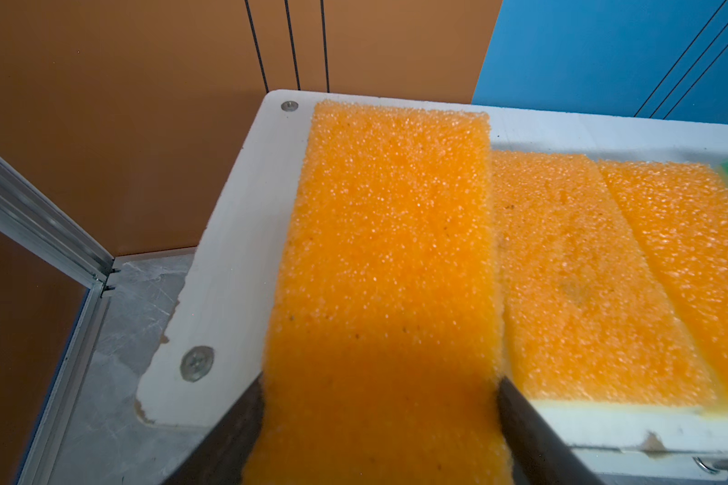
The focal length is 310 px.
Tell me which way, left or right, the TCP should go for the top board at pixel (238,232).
Going by the photo, left.
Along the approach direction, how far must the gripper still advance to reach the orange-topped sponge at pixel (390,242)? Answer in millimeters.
20 mm or so.
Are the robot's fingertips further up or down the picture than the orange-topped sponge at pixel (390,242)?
In the picture, the robot's fingertips appear further down.
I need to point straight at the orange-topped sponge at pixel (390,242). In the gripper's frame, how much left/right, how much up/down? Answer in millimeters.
Move the gripper 4 mm to the right and 35 mm up.
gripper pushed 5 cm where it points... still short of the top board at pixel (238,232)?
yes
